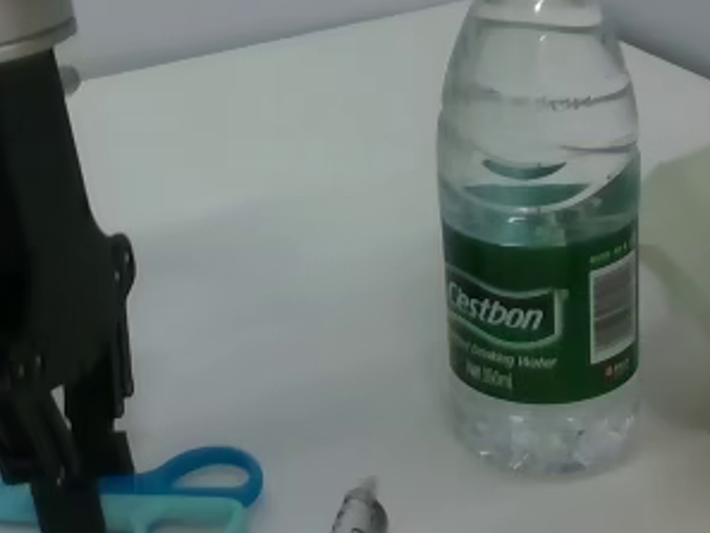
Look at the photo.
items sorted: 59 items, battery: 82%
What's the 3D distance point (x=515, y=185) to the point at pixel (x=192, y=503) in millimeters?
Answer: 141
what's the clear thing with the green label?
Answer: a cestbon water bottle
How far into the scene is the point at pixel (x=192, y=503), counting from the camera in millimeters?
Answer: 450
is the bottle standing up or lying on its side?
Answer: standing upright
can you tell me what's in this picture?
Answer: a black robot gripper is over a white surface, near a blue and teal handled item, a clear bottle with a green label, and the tip of something pen-like.
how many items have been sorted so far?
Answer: 59 items
